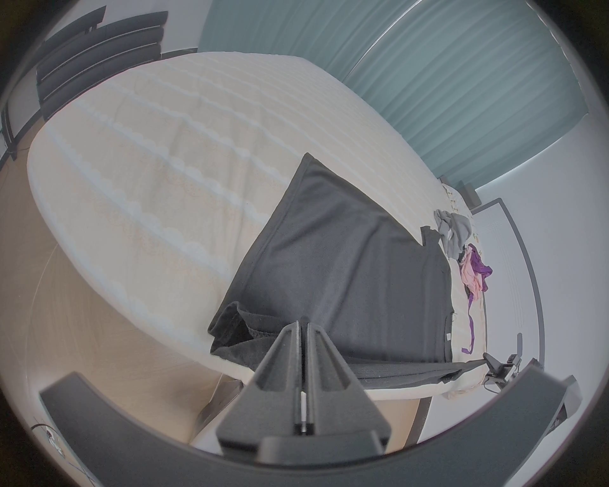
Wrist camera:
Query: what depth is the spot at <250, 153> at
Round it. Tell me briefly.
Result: Estimated at 22cm.
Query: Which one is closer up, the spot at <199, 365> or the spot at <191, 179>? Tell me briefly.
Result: That's the spot at <199, 365>.
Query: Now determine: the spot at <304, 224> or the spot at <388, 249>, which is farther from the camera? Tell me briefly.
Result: Farther: the spot at <388, 249>
